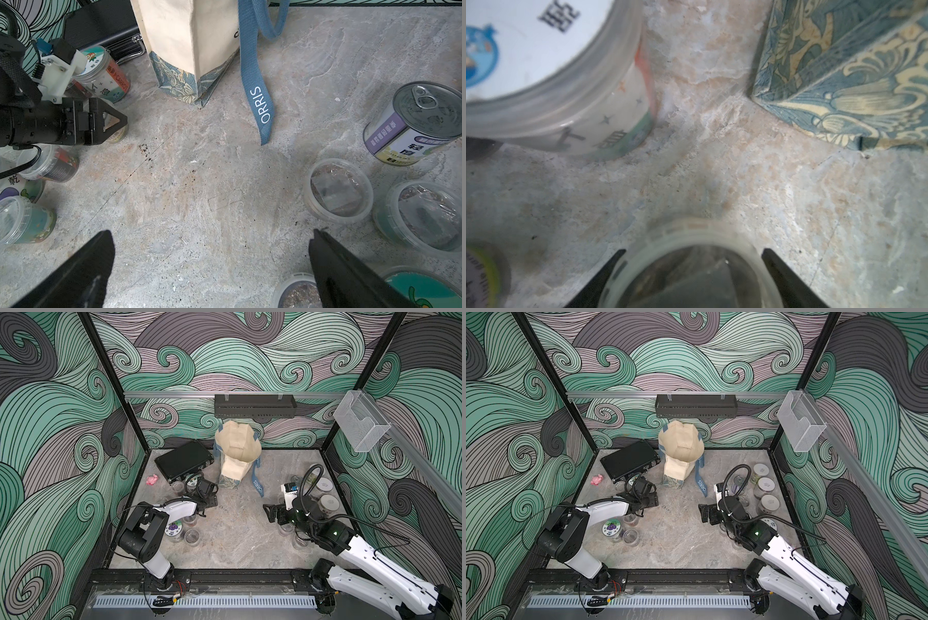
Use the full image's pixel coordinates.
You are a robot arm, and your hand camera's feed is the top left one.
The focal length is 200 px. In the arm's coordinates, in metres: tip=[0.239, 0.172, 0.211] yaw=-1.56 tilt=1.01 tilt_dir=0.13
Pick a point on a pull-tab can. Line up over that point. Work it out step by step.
Pull-tab can: pixel (423, 119)
Where the gripper would land: (239, 253)
Error right in the image ≈ 0.226 m
Error up in the image ≈ 0.127 m
Image right, in the arm's axes = (cos(yaw), sin(yaw)) = (cos(-1.56), sin(-1.56)) = (0.011, -1.000)
Image up, in the arm's axes = (-sin(yaw), cos(yaw)) = (1.000, 0.011)
Move = error right · image right + error up · image up = 0.226 · (0.011, -1.000) + 0.127 · (1.000, 0.011) = (0.129, -0.225) m
New position = tip + move = (0.239, 0.172) + (0.129, -0.225) = (0.368, -0.053) m
Length of the move = √(0.129² + (-0.225)²) = 0.259 m
Lined up to begin with (within 0.02 m)? 0.259 ≥ 0.02, so no
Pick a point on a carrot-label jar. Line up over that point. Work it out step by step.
Carrot-label jar: pixel (102, 73)
Where the gripper would land: (239, 253)
Error right in the image ≈ -0.260 m
Error up in the image ≈ 0.299 m
Image right, in the arm's axes = (cos(yaw), sin(yaw)) = (cos(-1.56), sin(-1.56)) = (0.011, -1.000)
Image up, in the arm's axes = (-sin(yaw), cos(yaw)) = (1.000, 0.011)
Move = error right · image right + error up · image up = -0.260 · (0.011, -1.000) + 0.299 · (1.000, 0.011) = (0.296, 0.263) m
New position = tip + move = (0.239, 0.172) + (0.296, 0.263) = (0.535, 0.435) m
Length of the move = √(0.296² + 0.263²) = 0.396 m
Lined up to begin with (within 0.02 m)? 0.396 ≥ 0.02, so no
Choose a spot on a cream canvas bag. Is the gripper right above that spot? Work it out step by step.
Cream canvas bag: pixel (192, 19)
Where the gripper would land: (239, 253)
Error right in the image ≈ -0.032 m
Error up in the image ≈ 0.233 m
Image right, in the arm's axes = (cos(yaw), sin(yaw)) = (cos(-1.56), sin(-1.56)) = (0.011, -1.000)
Image up, in the arm's axes = (-sin(yaw), cos(yaw)) = (1.000, 0.011)
Move = error right · image right + error up · image up = -0.032 · (0.011, -1.000) + 0.233 · (1.000, 0.011) = (0.233, 0.035) m
New position = tip + move = (0.239, 0.172) + (0.233, 0.035) = (0.472, 0.207) m
Length of the move = √(0.233² + 0.035²) = 0.236 m
Lined up (within 0.02 m)? 0.236 ≥ 0.02, so no
